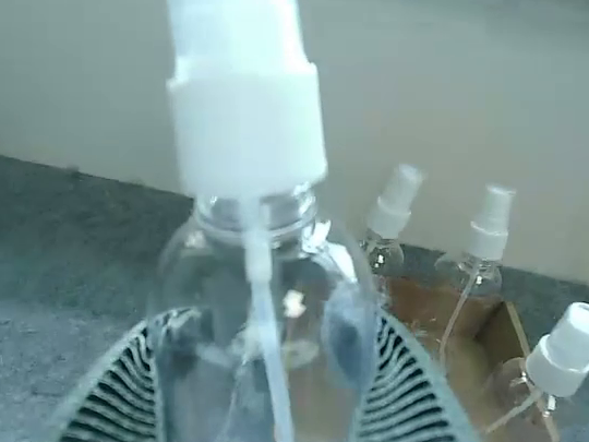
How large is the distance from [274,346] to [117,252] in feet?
1.131

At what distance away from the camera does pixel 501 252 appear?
29.1cm

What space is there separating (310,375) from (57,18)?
420 mm

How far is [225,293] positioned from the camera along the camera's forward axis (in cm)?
8.2

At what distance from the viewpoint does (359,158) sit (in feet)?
1.403

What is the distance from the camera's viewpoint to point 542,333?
39.6 cm

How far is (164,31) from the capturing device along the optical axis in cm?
39.3

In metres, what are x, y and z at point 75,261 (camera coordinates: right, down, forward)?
(-0.170, 0.031, 0.382)

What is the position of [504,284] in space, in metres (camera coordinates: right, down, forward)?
(0.186, 0.056, 0.439)

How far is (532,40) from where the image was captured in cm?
35.1

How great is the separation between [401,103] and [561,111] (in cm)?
11.8

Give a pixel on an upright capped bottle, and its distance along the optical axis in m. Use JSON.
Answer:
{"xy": [253, 302], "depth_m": 0.082}

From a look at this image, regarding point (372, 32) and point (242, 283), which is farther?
point (372, 32)

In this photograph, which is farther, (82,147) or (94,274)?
(82,147)

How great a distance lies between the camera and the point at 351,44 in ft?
1.227

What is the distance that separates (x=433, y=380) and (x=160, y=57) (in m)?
0.381

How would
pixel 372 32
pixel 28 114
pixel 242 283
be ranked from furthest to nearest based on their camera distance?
pixel 28 114, pixel 372 32, pixel 242 283

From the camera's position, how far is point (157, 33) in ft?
1.294
